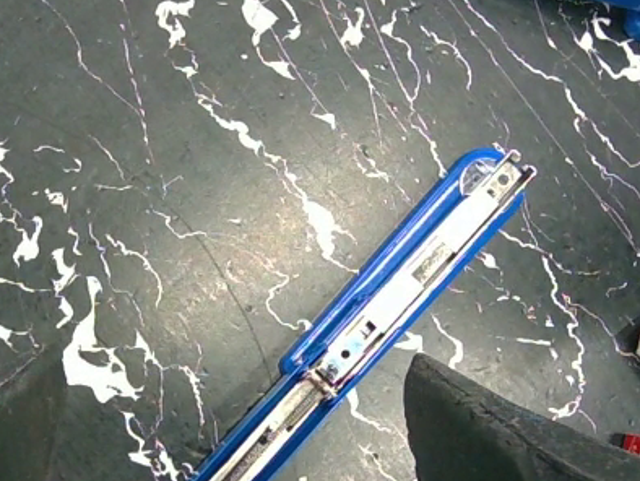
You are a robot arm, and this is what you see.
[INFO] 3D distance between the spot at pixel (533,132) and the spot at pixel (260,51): 14.4 cm.
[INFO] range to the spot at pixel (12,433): 10.8 cm.
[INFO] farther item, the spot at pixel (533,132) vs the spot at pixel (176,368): The spot at pixel (533,132).
